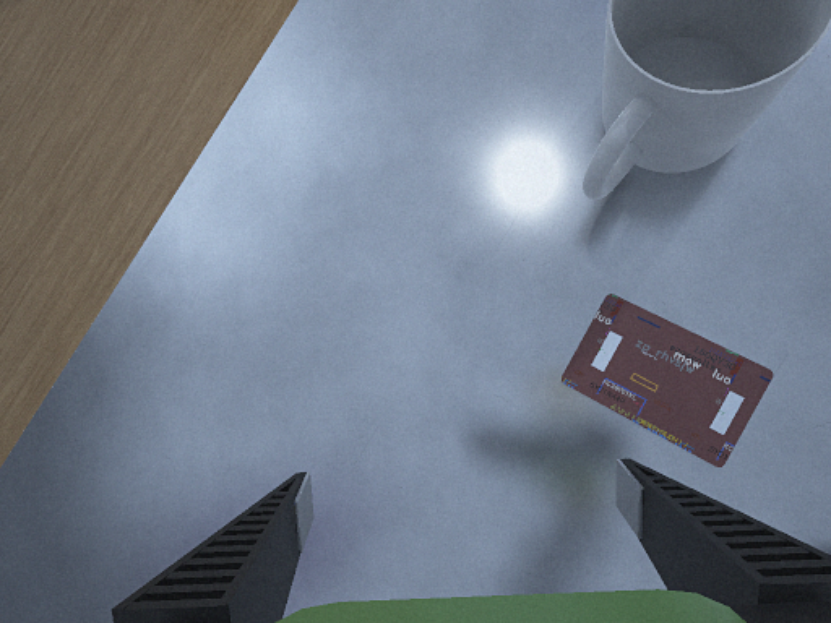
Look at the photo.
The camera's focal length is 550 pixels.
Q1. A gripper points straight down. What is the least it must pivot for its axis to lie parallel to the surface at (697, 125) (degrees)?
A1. 2

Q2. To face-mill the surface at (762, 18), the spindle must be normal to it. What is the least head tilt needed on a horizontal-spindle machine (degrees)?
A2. 3

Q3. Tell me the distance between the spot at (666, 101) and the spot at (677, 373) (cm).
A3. 13

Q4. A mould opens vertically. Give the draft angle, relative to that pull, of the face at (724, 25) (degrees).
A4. 3

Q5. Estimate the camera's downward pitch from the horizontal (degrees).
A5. 73

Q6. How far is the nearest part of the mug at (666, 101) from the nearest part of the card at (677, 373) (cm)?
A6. 5

